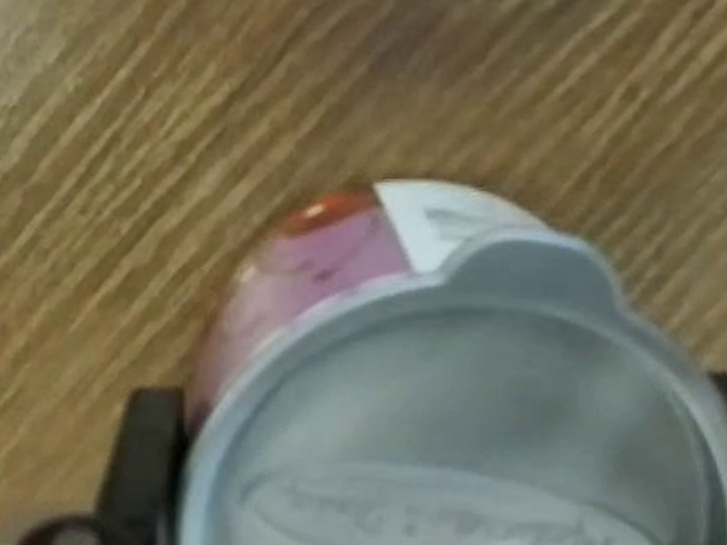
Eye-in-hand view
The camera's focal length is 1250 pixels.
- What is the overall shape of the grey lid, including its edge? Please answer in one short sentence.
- The lid is round with a protruding tab on its edge.
- Is pixel (x=474, y=452) located more distant from the camera compared to pixel (x=276, y=217)? Answer yes or no.
- no
- Can you tell me which is farther away, the spot @ (x=452, y=513) or pixel (x=57, y=458)? Use a full sentence.
- Of the spot @ (x=452, y=513) and pixel (x=57, y=458), the one with the larger depth is pixel (x=57, y=458).
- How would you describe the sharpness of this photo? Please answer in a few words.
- Blurry and lacking fine detail
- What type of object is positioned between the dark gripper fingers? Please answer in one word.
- Container
- If you measured from the camera, would pixel (x=164, y=424) or pixel (x=82, y=423) be closer? Use a full sentence.
- In this photo, of pixel (x=164, y=424) and pixel (x=82, y=423), the one closer to the camera is pixel (x=164, y=424).
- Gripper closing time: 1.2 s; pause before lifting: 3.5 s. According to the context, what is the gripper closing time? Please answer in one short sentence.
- The gripper closing time is 1.2 s.
